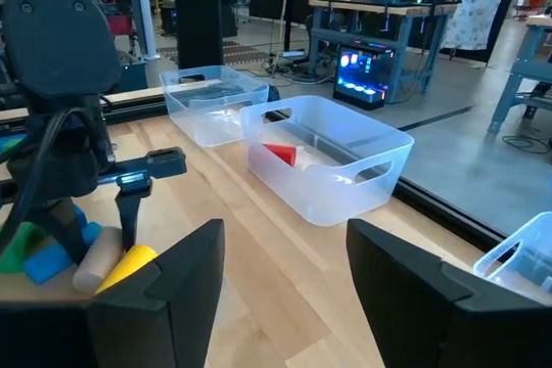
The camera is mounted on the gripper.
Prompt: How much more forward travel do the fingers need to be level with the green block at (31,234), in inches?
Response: Around 8 in forward.

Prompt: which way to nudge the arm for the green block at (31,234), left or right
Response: Hmm, left.

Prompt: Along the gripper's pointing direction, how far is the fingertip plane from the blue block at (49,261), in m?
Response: 0.17 m in the pointing direction.

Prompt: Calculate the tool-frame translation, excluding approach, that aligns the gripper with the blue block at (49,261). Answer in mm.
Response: It's 201 mm to the left and 121 mm down.

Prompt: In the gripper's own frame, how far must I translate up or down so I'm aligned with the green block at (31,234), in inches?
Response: The gripper should go 4 in down.

